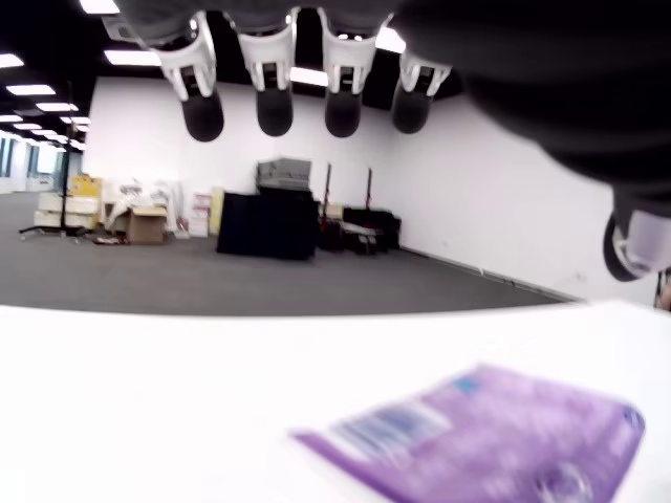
Prompt: Camera distance of pixel <412, 488>, in mm? Number only.
Response: 89

Prompt: Camera-to-pack near <493, 434> range, in mm? Number only.
Response: 117

Prompt: For this image, determine the depth of pixel <553, 437>. (in mm) Number only.
Response: 115

